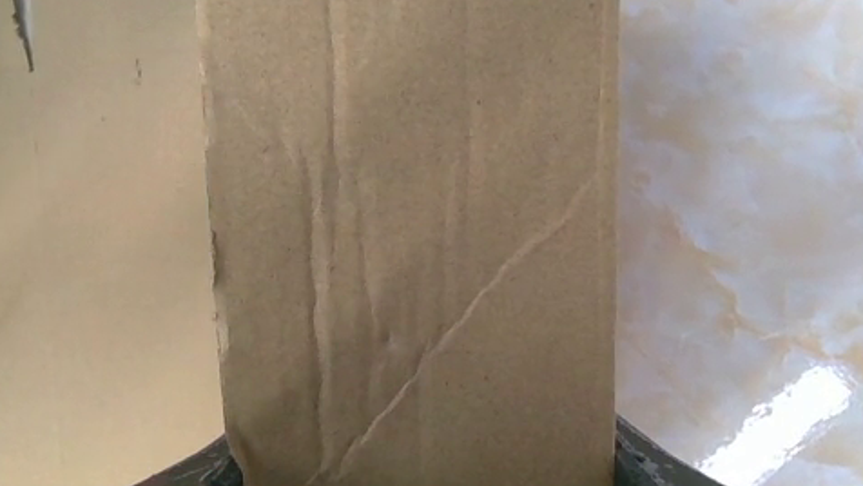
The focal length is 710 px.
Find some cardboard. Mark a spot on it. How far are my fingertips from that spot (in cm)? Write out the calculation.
Where the fingertips would meet: at (437, 412), depth ~ 14.9 cm
Cardboard: at (408, 33), depth ~ 9.9 cm
Ahead = object depth - fingertip depth = 9.9 - 14.9 = -5.0 cm
Right of the fingertips ~ -0.3 cm
Down from the fingertips ~ -5.9 cm
Straight-line distance = sqrt(ahead**2 + right**2 + down**2) = sqrt((-5.0)**2 + (-0.3)**2 + (-5.9)**2) = 7.7 cm
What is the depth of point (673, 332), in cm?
27.7
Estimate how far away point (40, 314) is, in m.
0.351
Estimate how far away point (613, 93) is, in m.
0.103
